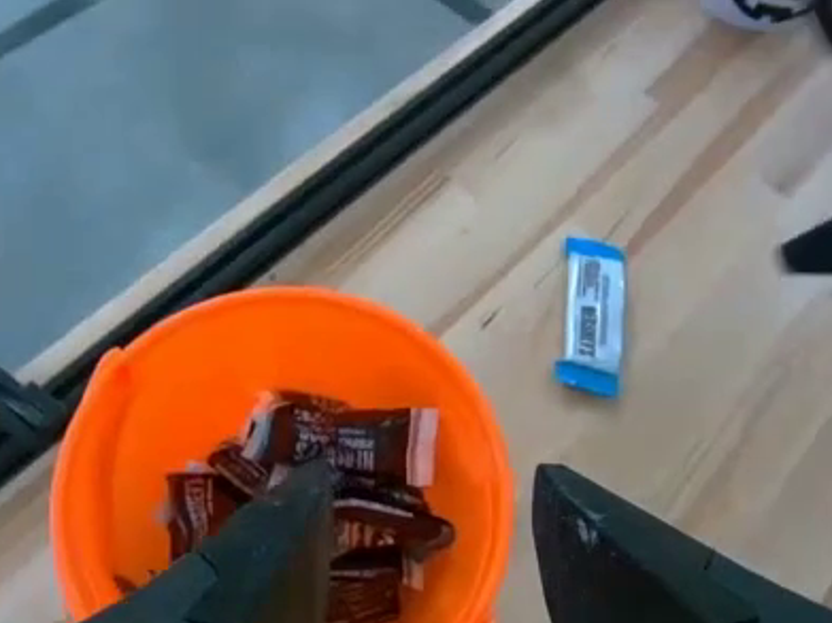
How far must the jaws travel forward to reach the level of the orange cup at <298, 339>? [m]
0.160 meters.
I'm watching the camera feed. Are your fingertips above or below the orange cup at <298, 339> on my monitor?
Below.
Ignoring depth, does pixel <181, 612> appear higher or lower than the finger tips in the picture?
Lower.
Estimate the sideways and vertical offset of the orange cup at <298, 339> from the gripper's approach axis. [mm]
Left: 41 millimeters and down: 21 millimeters.
